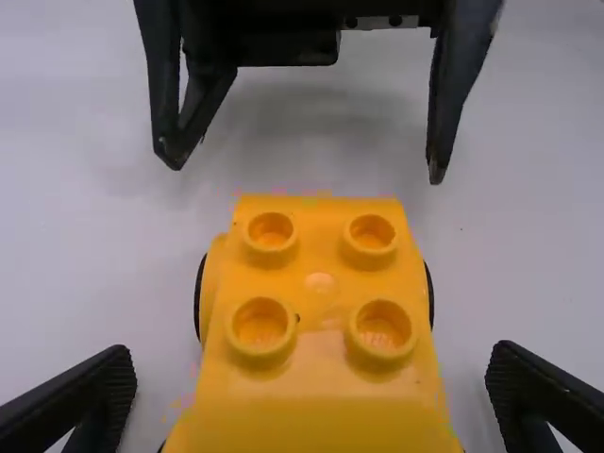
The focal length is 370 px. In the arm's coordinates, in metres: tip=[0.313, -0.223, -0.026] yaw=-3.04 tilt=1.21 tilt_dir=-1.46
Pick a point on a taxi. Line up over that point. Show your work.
Taxi: at (316, 283)
Going straight down, the gripper lands at: (311, 363)
Error right in the image ~ 0.002 m
Error up in the image ~ 0.005 m
Image right, in the arm's axes = (cos(yaw), sin(yaw)) = (cos(-3.04), sin(-3.04)) = (-0.995, -0.101)
Image up, in the arm's axes = (-sin(yaw), cos(yaw)) = (0.101, -0.995)
Move = error right * image right + error up * image up = 0.002 * (-0.995, -0.101) + 0.005 * (0.101, -0.995) = (-0.001, -0.005) m
Target = tip + move = (0.313, -0.223) + (-0.001, -0.005) = (0.312, -0.228) m
Length of the move = sqrt((-0.001)**2 + (-0.005)**2) = 0.005 m
Lined up to begin with (within 0.02 m)? 0.005 < 0.02, so yes
